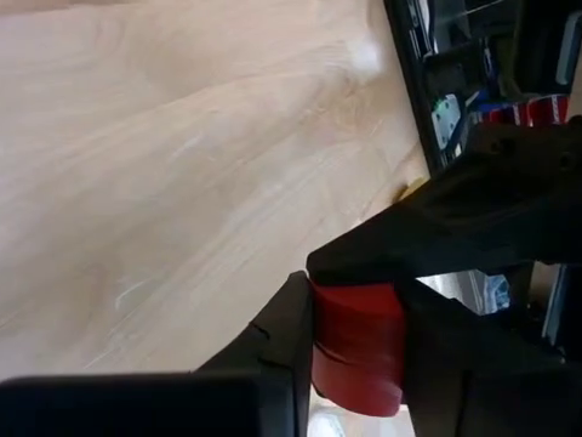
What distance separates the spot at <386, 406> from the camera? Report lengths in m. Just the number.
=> 0.088
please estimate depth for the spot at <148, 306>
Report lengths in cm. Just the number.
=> 17.8
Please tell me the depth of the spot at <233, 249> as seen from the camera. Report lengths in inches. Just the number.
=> 8.7
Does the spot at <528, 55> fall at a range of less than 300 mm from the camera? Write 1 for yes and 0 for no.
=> 1
